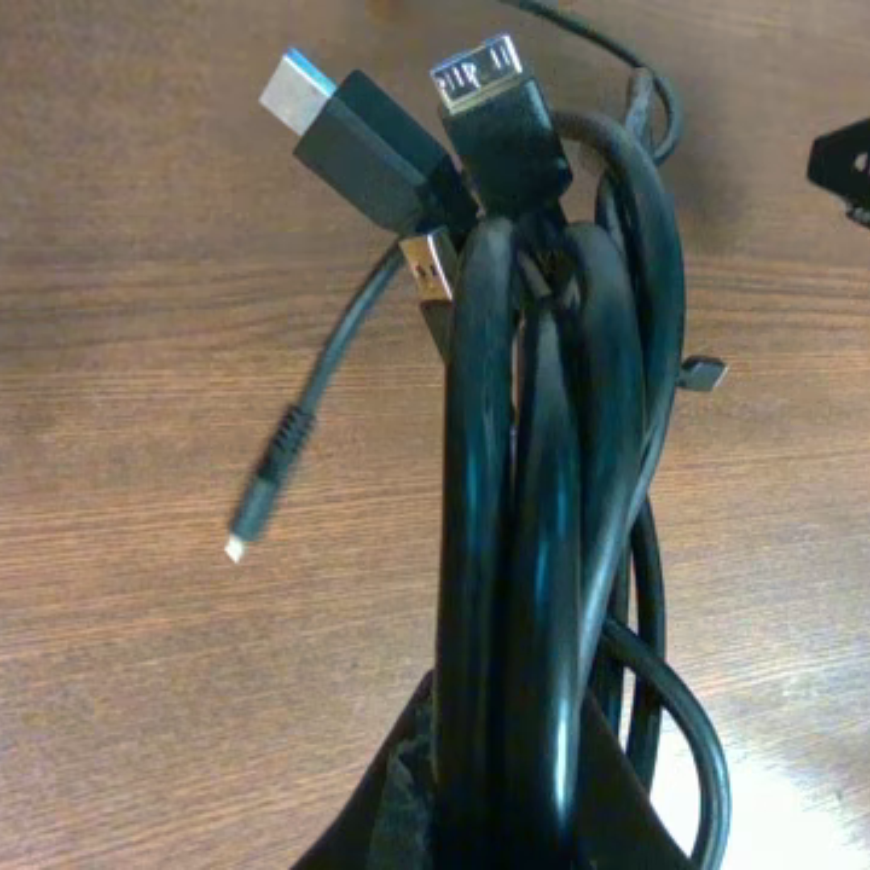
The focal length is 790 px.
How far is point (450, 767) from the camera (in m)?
0.07
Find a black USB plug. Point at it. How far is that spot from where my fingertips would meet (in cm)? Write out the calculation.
Where the fingertips would meet: pixel (513, 714), depth ≈ 9.5 cm
Black USB plug: pixel (496, 117), depth ≈ 12.4 cm
Ahead = object depth − fingertip depth = 12.4 − 9.5 = 2.9 cm
Right of the fingertips ≈ -0.3 cm
Down from the fingertips ≈ -8.4 cm
Distance = √(ahead² + right² + down²) = √(2.9² + (-0.3)² + (-8.4)²) = 8.9 cm
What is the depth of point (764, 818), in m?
0.36
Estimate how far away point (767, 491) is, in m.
0.39
